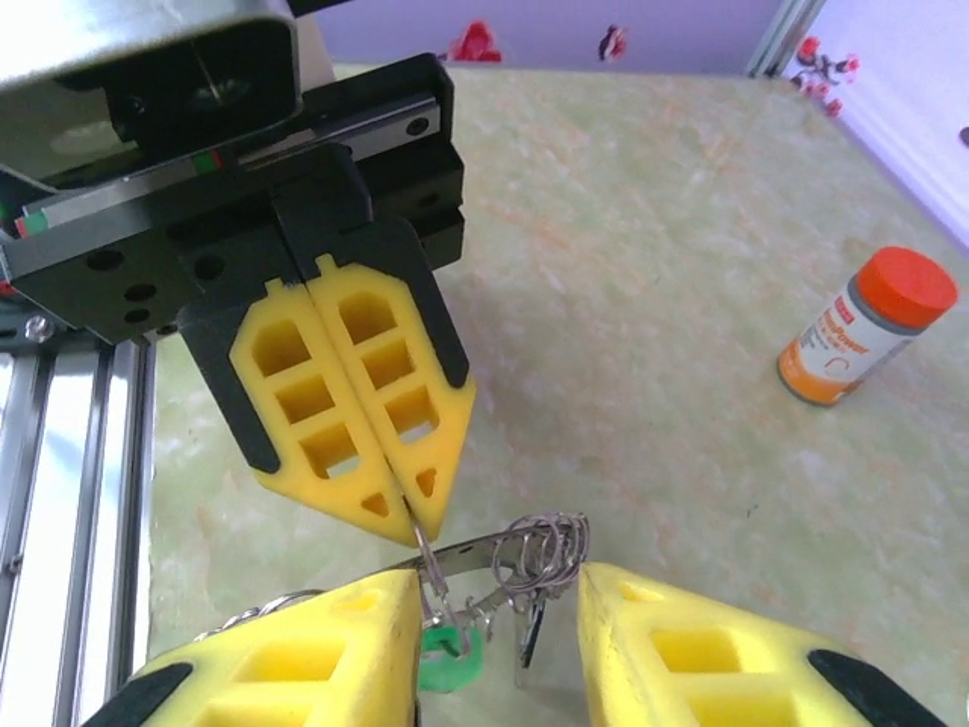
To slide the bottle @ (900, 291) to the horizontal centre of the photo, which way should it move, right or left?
Left

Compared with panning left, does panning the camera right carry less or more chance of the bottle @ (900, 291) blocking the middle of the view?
More

